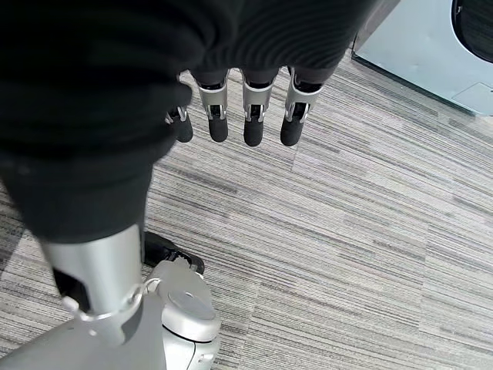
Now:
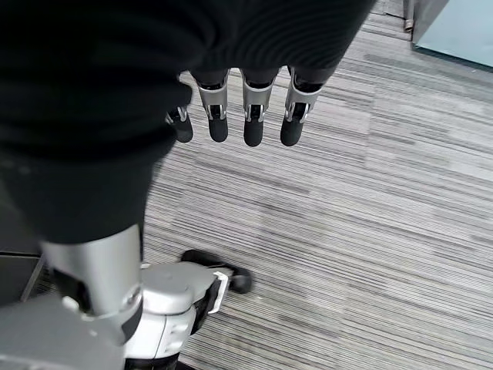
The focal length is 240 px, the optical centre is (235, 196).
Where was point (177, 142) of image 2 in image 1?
hidden
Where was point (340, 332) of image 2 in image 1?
[248, 329]
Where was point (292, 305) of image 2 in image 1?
hidden
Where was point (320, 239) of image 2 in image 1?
[240, 239]
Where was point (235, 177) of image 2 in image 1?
[159, 170]
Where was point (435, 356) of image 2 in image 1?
[329, 348]
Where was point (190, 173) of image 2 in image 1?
hidden
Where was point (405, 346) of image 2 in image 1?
[305, 340]
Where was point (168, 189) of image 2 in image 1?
hidden
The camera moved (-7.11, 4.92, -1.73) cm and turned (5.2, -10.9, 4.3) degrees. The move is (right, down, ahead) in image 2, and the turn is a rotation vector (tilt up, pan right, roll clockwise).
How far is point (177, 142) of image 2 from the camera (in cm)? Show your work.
In image 1: hidden, so can't triangulate
Depth by eye ≈ 66.7 cm
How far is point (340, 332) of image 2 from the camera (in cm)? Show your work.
In image 1: (248, 329)
Lens distortion: small
With the camera's turn undone = (248, 329) rotated by (-5.2, 10.9, -4.3) degrees = (309, 361)
Parallax in x = 309 - 340 = -31 px
Pixels from centre = 309 - 235 = 74 px
Depth = (focal length · move right - pixels from centre · move ahead) / parallax = (240 · (-7.11) - 74 · (-1.73)) / (-31) = (-1706.4 - (-128.02)) / (-31) = -1578.38 / (-31) = 50.9 cm
